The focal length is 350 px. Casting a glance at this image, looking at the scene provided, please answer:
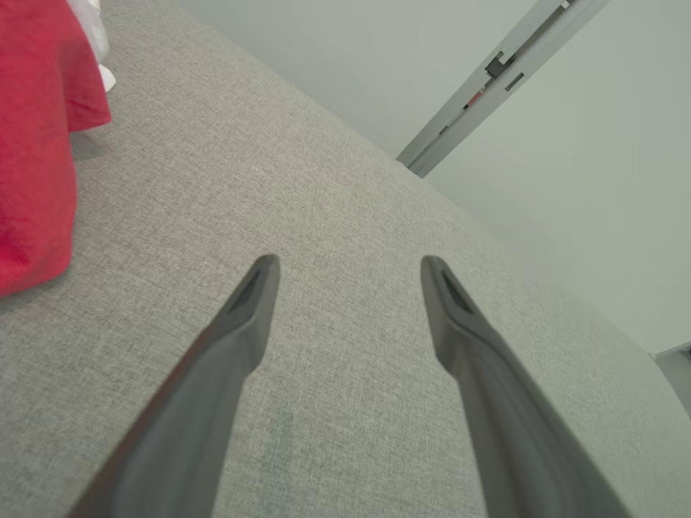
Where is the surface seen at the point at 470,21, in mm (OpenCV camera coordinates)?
(193, -368, 525)

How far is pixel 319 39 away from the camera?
567 millimetres

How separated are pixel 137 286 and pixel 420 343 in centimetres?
17.2

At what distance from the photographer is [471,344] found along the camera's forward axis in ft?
0.25

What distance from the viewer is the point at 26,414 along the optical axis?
11.6 centimetres

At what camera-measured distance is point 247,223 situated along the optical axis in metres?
0.21

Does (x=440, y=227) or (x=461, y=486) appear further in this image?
(x=440, y=227)

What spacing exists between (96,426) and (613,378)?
49.1 cm

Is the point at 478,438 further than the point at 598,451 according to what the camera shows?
No

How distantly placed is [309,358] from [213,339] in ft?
0.39

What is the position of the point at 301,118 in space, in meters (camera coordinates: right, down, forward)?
(-0.041, -0.132, 0.324)

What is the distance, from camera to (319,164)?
0.952 feet

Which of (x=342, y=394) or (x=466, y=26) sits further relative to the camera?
(x=466, y=26)

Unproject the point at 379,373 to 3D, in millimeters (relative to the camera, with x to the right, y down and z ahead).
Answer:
(20, 67, 207)

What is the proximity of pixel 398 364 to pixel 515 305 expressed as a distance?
188 mm

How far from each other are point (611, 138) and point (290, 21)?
0.60 m

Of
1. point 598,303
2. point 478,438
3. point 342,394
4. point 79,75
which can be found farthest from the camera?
point 598,303

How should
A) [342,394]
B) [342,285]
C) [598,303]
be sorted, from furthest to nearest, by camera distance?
[598,303] → [342,285] → [342,394]

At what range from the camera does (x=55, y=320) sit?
0.13 metres

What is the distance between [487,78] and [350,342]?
0.57 meters

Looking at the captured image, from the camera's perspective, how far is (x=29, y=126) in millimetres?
107

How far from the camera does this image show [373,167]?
350mm

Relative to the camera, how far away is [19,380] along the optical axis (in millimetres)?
119
